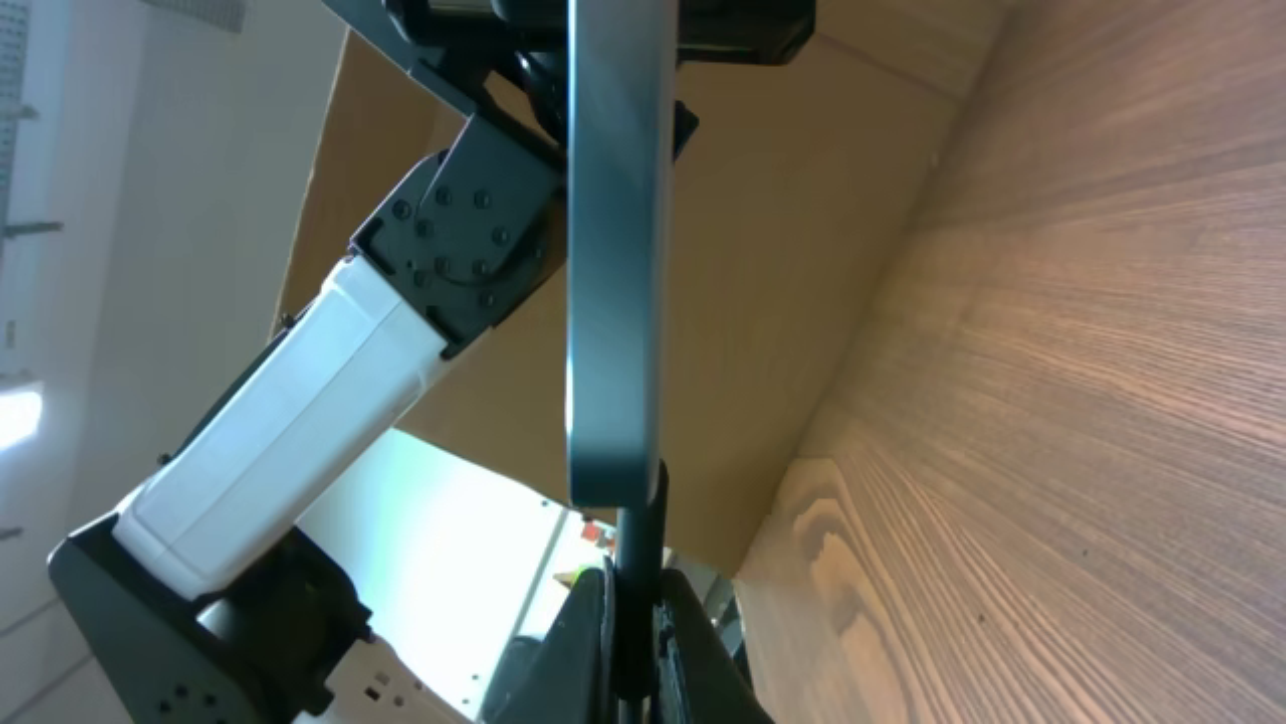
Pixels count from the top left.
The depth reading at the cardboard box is 80.1 centimeters.
